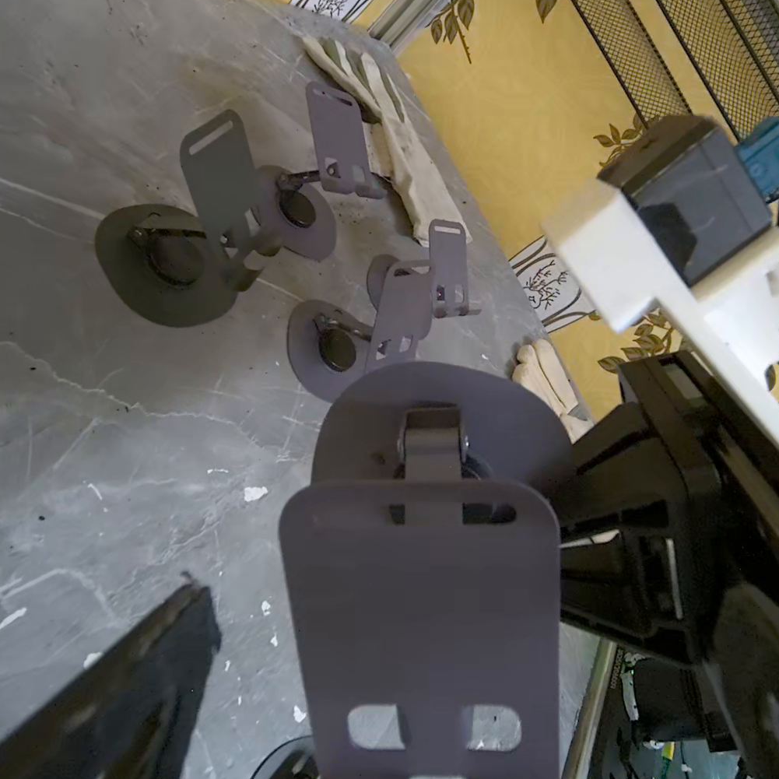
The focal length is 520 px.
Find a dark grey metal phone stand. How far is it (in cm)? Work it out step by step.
Pixel: (420, 526)
Endpoints: (286, 581), (558, 581)
Size in pixels = 558 - 286 = 272 px
Actual size: about 5.9 cm
Depth = focal length * actual size / size in pixels = 520 * 5.9 / 272 = 11.3 cm
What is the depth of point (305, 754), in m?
0.272
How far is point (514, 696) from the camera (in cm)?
12.0
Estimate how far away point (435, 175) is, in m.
0.636
